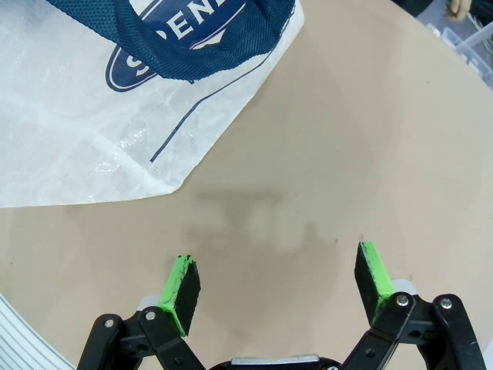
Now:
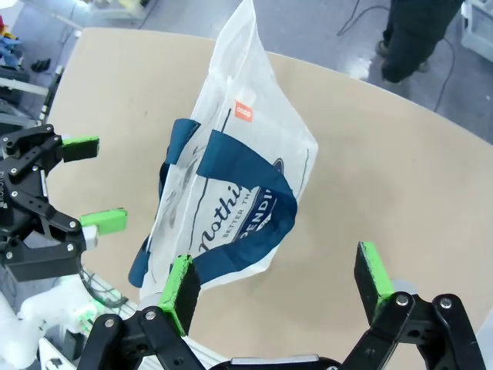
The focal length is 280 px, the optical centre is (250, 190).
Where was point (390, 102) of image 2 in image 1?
[408, 20]
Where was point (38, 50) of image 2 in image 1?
out of view
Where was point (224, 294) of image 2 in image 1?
[106, 218]
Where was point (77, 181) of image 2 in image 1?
out of view
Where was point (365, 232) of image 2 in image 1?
[378, 151]
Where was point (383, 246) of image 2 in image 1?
[401, 180]
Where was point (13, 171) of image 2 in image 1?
out of view
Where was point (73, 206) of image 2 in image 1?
out of view
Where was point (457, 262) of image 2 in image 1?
[480, 232]
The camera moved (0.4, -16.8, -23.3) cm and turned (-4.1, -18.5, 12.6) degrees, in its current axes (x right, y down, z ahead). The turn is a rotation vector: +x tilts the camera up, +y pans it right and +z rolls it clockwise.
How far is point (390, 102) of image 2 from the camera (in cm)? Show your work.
Match in image 1: (408, 20)
Lens distortion: too large to triangulate
Depth ≈ 44.6 cm
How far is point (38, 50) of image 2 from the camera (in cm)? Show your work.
Match in image 1: out of view, so can't triangulate
Depth ≈ 208.6 cm
